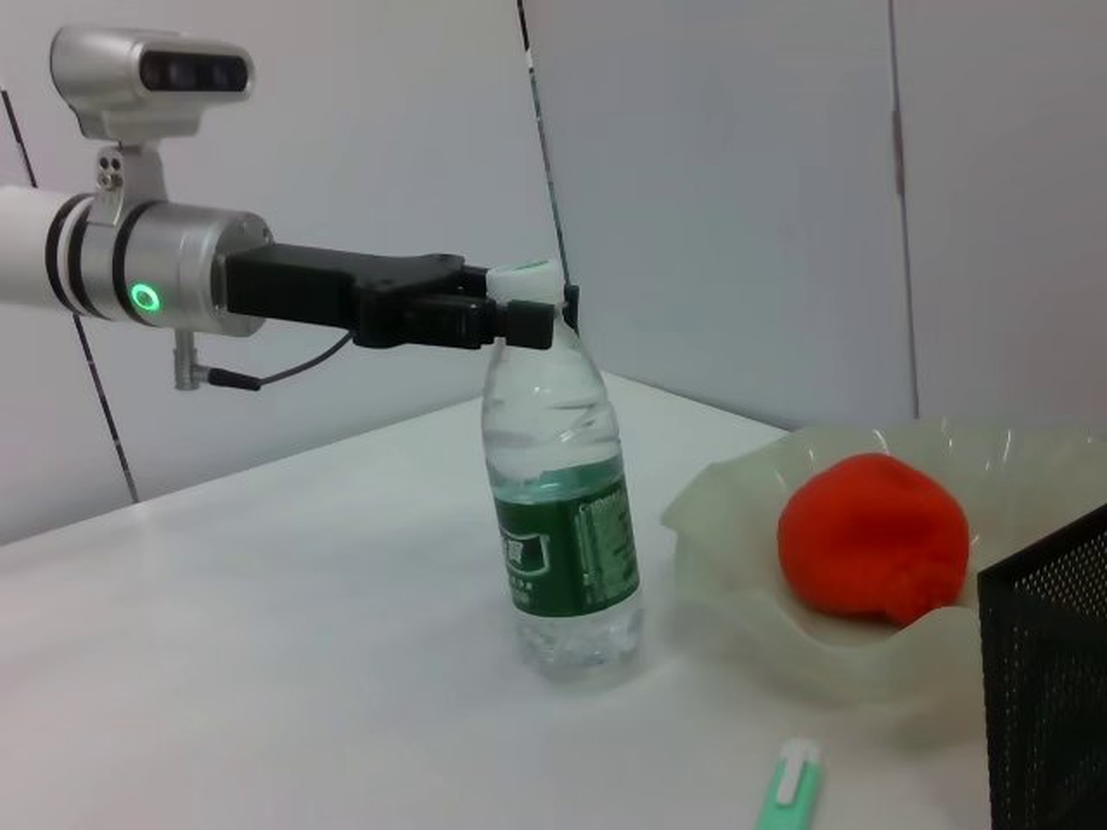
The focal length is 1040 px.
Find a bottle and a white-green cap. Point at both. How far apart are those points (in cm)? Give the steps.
Bottle: at (550, 427), depth ≈ 45.1 cm
White-green cap: at (537, 280), depth ≈ 43.3 cm
Difference across the image ≈ 6.1 cm
Depth difference = 45.1 - 43.3 = 1.8 cm
Straight-line distance = √(difference across the image² + depth difference²) = √(6.1² + 1.8²) = 6.4 cm
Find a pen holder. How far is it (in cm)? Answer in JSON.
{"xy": [1059, 699], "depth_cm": 27.4}
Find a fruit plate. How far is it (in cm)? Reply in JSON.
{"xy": [1021, 483], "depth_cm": 51.4}
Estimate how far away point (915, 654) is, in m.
0.379
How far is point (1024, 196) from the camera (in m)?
0.523
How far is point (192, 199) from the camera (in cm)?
79.8
